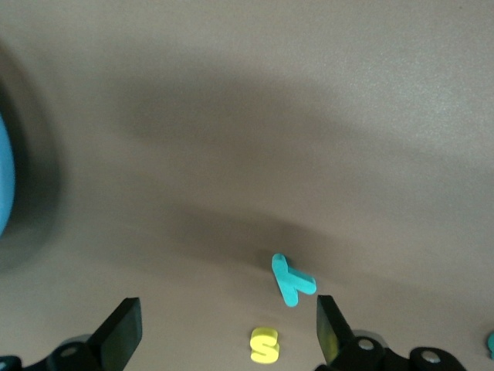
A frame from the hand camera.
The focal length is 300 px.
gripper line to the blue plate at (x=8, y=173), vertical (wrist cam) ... up: 70 millimeters
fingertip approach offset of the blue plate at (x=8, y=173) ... 18 millimeters
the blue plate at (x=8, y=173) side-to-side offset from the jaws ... left: 133 millimeters
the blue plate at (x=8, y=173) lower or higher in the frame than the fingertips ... higher
